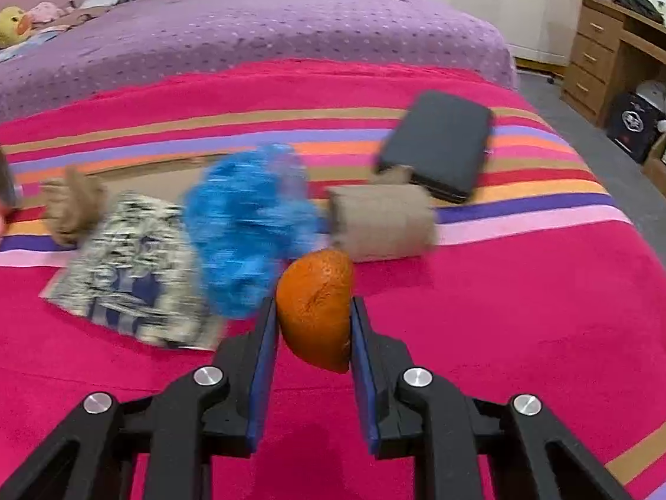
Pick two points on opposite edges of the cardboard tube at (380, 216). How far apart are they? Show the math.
True span ≈ 5.8 cm
Endpoints: (330, 223), (434, 209)
Span in pixels = sqrt((434 - 330)^2 + (223 - 209)^2) = 105 px
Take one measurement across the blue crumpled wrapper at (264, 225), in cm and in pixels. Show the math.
True span ≈ 6.8 cm
Endpoints: (194, 252), (315, 207)
Span in pixels = sqrt((315 - 194)^2 + (252 - 207)^2) = 129 px
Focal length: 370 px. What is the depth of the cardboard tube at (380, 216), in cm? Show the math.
Distance = focal length * true span / span in pixels = 370 * 5.8 / 105 = 20.4 cm
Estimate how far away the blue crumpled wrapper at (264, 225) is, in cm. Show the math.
Distance = focal length * true span / span in pixels = 370 * 6.8 / 129 = 19.5 cm
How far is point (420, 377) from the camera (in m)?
0.072
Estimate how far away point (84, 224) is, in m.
0.205
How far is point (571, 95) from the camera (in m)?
1.747
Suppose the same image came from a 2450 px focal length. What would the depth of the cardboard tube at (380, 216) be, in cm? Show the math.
Distance = focal length * true span / span in pixels = 2450 * 5.8 / 105 = 135.3 cm
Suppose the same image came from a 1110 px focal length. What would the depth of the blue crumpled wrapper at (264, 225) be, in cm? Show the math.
Distance = focal length * true span / span in pixels = 1110 * 6.8 / 129 = 58.5 cm
